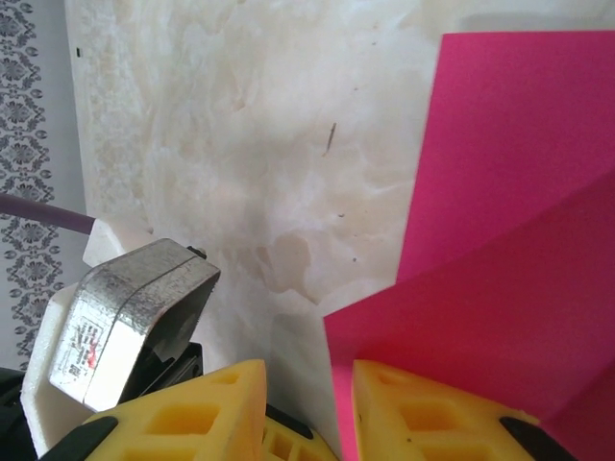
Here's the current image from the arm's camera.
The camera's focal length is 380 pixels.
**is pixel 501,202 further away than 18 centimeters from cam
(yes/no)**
no

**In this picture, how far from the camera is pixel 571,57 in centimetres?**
7.0

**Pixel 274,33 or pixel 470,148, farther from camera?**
pixel 274,33

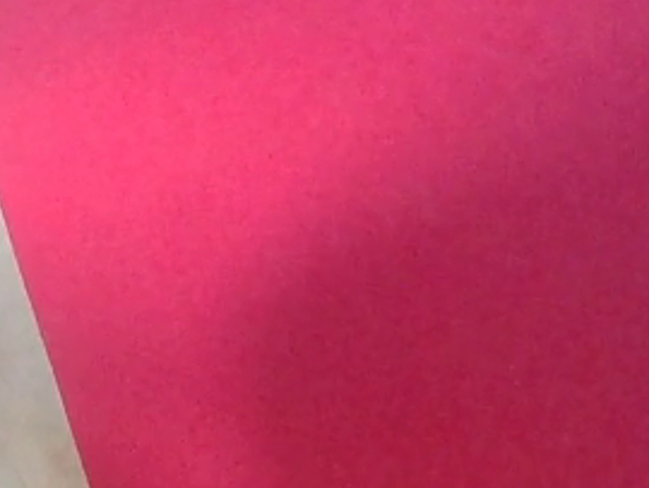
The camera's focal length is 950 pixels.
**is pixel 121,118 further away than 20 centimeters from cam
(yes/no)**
no

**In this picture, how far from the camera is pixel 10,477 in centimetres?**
12.9

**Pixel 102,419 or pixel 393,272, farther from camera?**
pixel 102,419

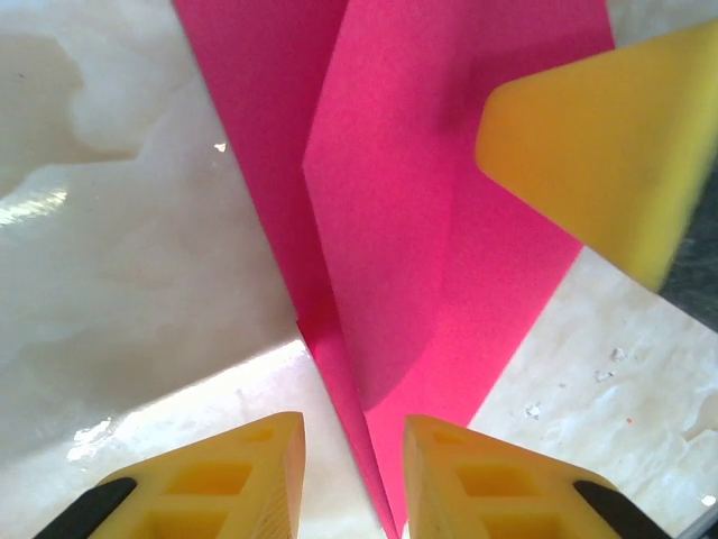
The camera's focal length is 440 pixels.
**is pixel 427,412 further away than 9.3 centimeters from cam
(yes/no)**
yes

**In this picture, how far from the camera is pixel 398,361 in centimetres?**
13.2

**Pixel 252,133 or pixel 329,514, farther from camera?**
pixel 329,514

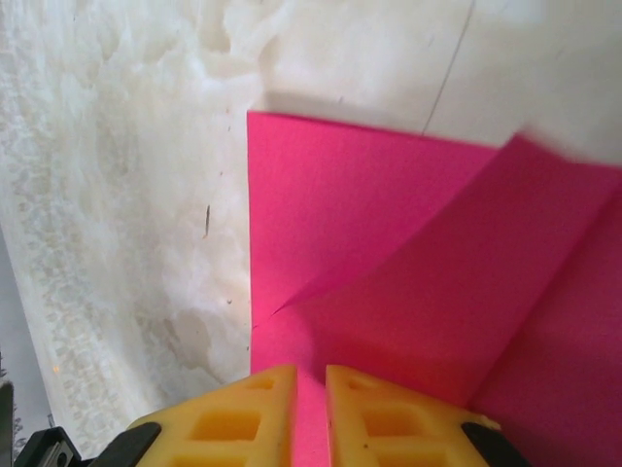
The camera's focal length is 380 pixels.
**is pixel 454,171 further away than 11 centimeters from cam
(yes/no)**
no

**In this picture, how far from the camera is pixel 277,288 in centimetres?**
10.1

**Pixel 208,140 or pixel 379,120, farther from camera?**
pixel 208,140

